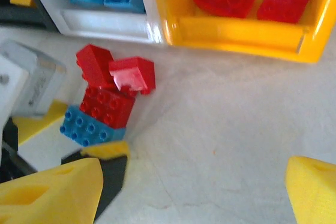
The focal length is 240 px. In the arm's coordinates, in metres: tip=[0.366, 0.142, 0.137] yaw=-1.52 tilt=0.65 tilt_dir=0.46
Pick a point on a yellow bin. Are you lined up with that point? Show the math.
Yellow bin: pixel (240, 35)
Where the gripper would land if lowered straight down: (233, 136)
Offset right in the picture: about 0.013 m
Offset up in the picture: about 0.079 m
Picture right, in the arm's axes = (cos(yaw), sin(yaw)) = (cos(-1.52), sin(-1.52)) = (0.051, -0.999)
Picture up, in the arm's axes = (-sin(yaw), cos(yaw)) = (0.999, 0.051)
Move = offset right * picture right + offset up * picture up = 0.013 * (0.051, -0.999) + 0.079 * (0.999, 0.051) = (0.080, -0.009) m
Goal = tip + move = (0.366, 0.142) + (0.080, -0.009) = (0.446, 0.133) m
Length of the move = sqrt(0.080^2 + (-0.009)^2) = 0.081 m
Lined up (within 0.02 m)? 0.081 >= 0.02, so no
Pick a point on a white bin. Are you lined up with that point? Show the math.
White bin: pixel (102, 19)
Where the gripper would land if lowered straight down: (233, 136)
Offset right in the picture: about -0.107 m
Offset up in the picture: about 0.106 m
Picture right, in the arm's axes = (cos(yaw), sin(yaw)) = (cos(-1.52), sin(-1.52)) = (0.051, -0.999)
Picture up, in the arm's axes = (-sin(yaw), cos(yaw)) = (0.999, 0.051)
Move = offset right * picture right + offset up * picture up = -0.107 * (0.051, -0.999) + 0.106 * (0.999, 0.051) = (0.100, 0.112) m
Goal = tip + move = (0.366, 0.142) + (0.100, 0.112) = (0.466, 0.254) m
Length of the move = sqrt(0.100^2 + 0.112^2) = 0.150 m
Lined up (within 0.02 m)? 0.150 >= 0.02, so no
